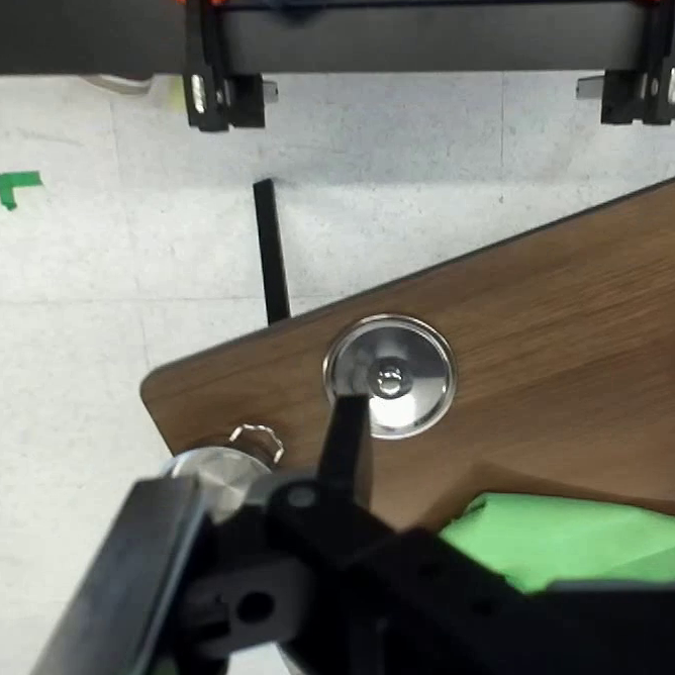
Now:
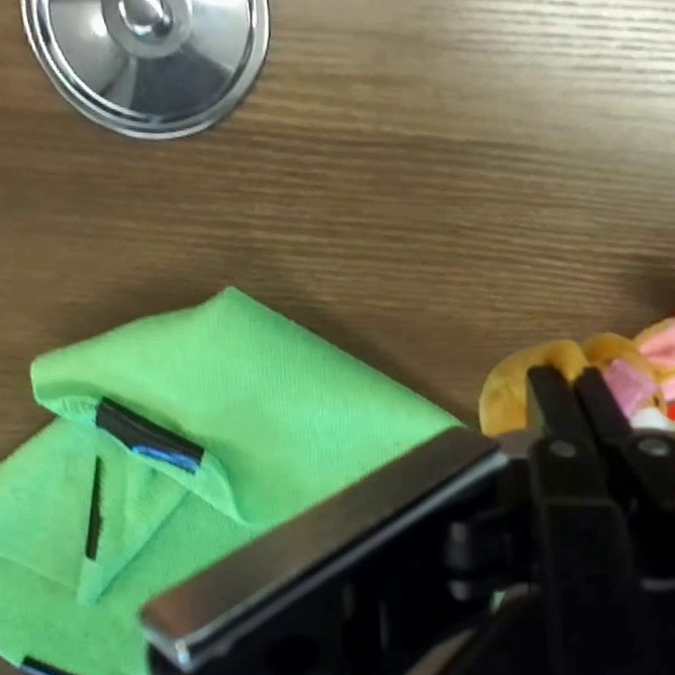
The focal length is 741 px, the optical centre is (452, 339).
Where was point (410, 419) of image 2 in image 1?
[607, 517]
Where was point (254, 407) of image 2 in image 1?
[523, 549]
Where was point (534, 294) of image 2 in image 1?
[654, 425]
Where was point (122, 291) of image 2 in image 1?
[427, 510]
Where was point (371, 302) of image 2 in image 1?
[562, 465]
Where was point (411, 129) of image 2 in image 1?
[549, 371]
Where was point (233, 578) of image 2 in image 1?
on the gripper
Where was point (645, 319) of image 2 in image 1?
out of view
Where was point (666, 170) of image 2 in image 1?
out of view
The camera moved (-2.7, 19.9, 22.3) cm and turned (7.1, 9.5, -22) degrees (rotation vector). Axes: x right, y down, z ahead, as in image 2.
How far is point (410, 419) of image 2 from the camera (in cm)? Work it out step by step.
In image 1: (607, 517)
Lens distortion: small
Without the rotation = (607, 517) rotated by (-7.1, -9.5, 22) degrees = (391, 636)
Parallax in y = 636 - 419 = 217 px
Pixels from centre = 636 - 339 = 297 px
Depth = (focal length × move down - pixels from centre × move ahead) / parallax = (741 × 19.9 - 297 × 22.3) / 217 = (14745.9 - 6623.1) / 217 = 8122.8 / 217 = 37.4 cm
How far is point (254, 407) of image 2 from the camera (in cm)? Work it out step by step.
In image 1: (523, 549)
Lens distortion: small
Without the rotation = (523, 549) rotated by (-7.1, -9.5, 22) degrees = (297, 640)
Parallax in y = 640 - 407 = 233 px
Pixels from centre = 640 - 339 = 301 px
Depth = (focal length × move down - pixels from centre × move ahead) / parallax = (741 × 19.9 - 301 × 22.3) / 233 = (14745.9 - 6712.3) / 233 = 8033.6 / 233 = 34.5 cm
